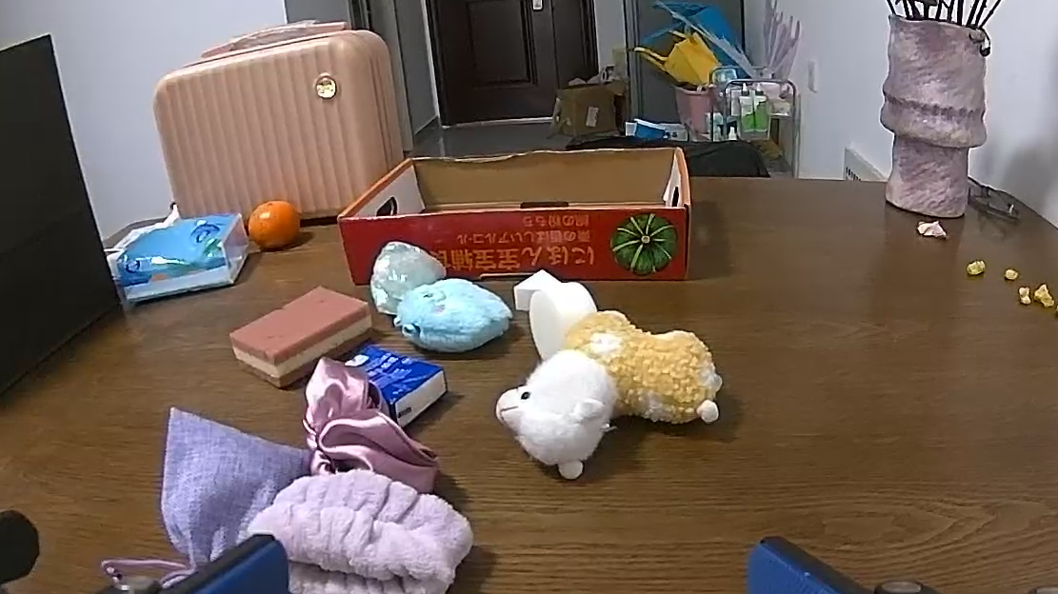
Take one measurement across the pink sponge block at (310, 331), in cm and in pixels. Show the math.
True span: about 11.0 cm
Edges: (247, 365), (365, 302)
Apparent span = sqrt((365 - 247)^2 + (365 - 302)^2) = 134 px
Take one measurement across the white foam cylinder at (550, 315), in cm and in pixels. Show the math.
True span: about 5.2 cm
Edges: (532, 336), (580, 284)
Apparent span = sqrt((580 - 532)^2 + (336 - 284)^2) = 71 px
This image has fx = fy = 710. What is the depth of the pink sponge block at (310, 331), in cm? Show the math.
Depth = focal length * true span / apparent span = 710 * 11.0 / 134 = 58.3 cm
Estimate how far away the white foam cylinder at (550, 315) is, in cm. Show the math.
Depth = focal length * true span / apparent span = 710 * 5.2 / 71 = 52.0 cm
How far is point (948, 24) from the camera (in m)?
0.616
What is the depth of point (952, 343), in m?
0.504
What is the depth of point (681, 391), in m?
0.421
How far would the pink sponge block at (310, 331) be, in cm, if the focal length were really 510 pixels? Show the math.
Depth = focal length * true span / apparent span = 510 * 11.0 / 134 = 41.9 cm
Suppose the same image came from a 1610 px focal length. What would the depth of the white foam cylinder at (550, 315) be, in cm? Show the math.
Depth = focal length * true span / apparent span = 1610 * 5.2 / 71 = 117.9 cm
